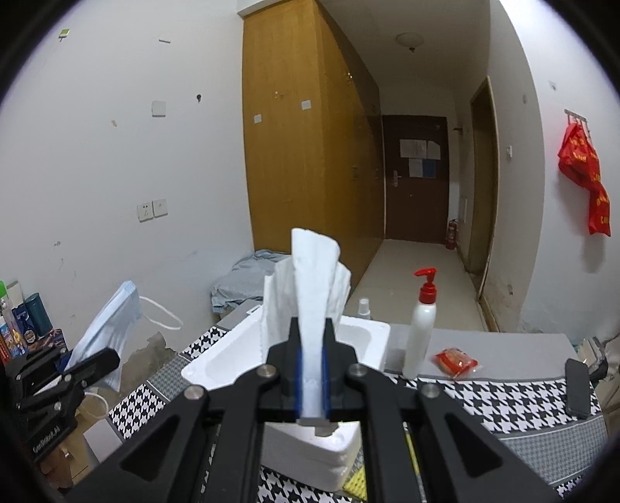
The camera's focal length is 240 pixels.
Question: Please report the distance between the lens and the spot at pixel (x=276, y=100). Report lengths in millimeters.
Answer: approx. 1252mm

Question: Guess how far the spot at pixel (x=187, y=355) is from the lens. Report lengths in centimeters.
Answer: approx. 44.4cm

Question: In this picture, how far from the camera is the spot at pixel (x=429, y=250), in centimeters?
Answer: approx. 316.8cm

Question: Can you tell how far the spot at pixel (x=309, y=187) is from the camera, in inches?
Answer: approx. 54.8in

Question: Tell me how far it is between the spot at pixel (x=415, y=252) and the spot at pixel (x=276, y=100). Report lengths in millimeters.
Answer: approx. 2736mm

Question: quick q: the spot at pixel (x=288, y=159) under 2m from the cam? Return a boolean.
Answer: true

